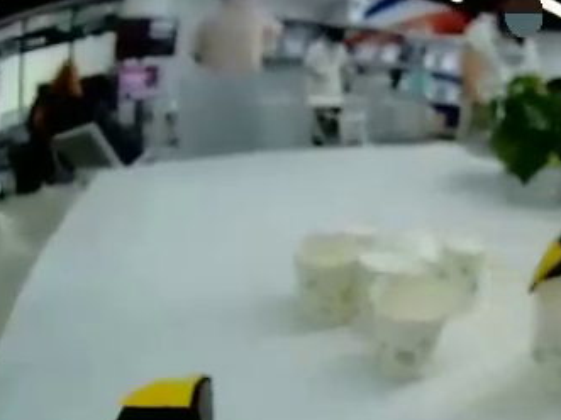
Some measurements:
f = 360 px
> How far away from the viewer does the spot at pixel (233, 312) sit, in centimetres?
40.9 centimetres
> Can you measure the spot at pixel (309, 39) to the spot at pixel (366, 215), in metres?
4.820 metres
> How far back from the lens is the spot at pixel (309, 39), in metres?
4.807 metres
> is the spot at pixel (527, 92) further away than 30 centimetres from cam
yes
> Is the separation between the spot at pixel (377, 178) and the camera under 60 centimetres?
no
